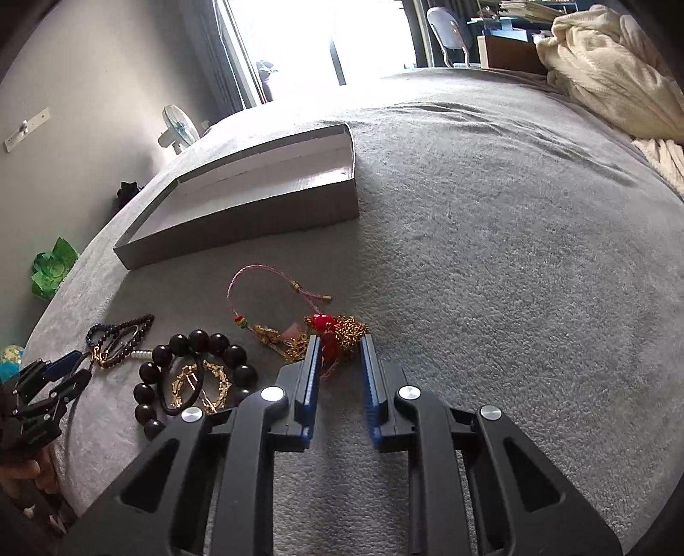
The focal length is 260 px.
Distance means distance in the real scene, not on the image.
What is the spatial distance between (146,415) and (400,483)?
0.14 meters

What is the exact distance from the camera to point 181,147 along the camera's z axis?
4.843 feet

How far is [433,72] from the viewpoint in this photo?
69.5 cm

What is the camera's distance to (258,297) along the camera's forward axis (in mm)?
175

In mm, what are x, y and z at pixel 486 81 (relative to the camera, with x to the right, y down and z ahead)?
(509, -687, 601)

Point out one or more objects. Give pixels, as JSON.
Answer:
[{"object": "pink cord bracelet", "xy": [257, 282]}, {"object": "black bead bracelet", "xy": [193, 368]}]

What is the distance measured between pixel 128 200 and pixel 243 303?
158.3cm

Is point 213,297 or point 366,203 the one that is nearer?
point 213,297

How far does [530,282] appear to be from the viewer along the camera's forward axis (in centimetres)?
13.1

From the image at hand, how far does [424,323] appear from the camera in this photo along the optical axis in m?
0.13

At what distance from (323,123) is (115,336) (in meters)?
0.51

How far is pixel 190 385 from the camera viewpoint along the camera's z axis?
128 mm

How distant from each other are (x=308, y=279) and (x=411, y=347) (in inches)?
3.25

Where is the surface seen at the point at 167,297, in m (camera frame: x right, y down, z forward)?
(-0.152, 0.015, 0.199)

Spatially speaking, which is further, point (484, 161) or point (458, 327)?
point (484, 161)

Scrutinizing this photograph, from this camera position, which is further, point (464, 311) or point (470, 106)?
point (470, 106)

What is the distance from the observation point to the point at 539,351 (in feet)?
0.34

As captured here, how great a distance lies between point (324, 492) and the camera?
0.09 metres
